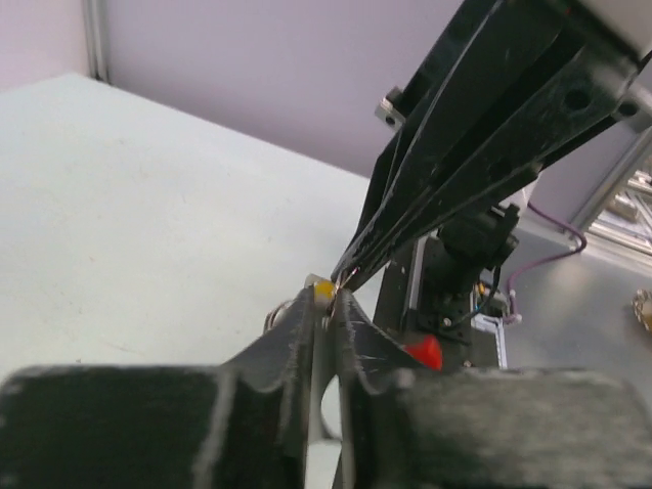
pixel x=54, y=303 distance from viewpoint	39.6 cm.
lens-to-pixel x=304, y=164 distance	73.9 cm.
distance from pixel x=54, y=303 to pixel x=71, y=206	16.4 cm.
estimated 3D distance, pixel x=334, y=81 to pixel x=304, y=164	16.6 cm.
viewer distance to pixel x=571, y=287	64.2 cm.
pixel x=71, y=206 camera depth	50.7 cm.
pixel x=334, y=81 depth from viewpoint	74.6 cm.
